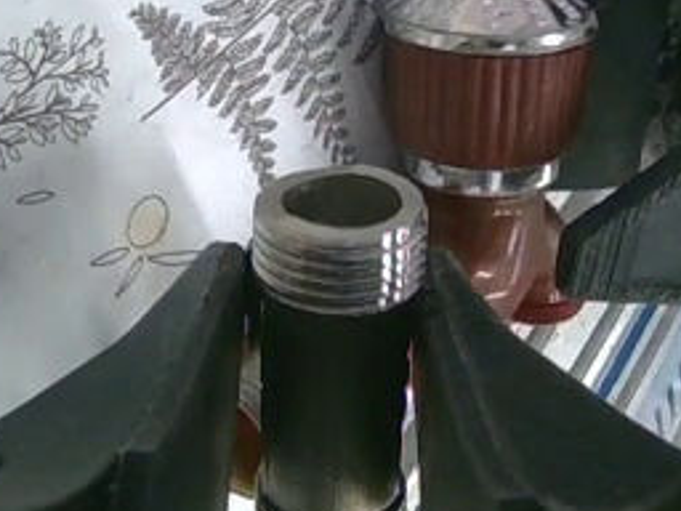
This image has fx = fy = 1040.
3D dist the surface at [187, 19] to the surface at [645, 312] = 23 cm.
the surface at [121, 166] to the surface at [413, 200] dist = 5 cm.
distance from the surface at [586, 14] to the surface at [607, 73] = 4 cm.
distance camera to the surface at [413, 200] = 12 cm.
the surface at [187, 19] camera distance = 16 cm.
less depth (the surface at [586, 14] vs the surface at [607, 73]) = The surface at [586, 14].
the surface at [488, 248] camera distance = 20 cm.
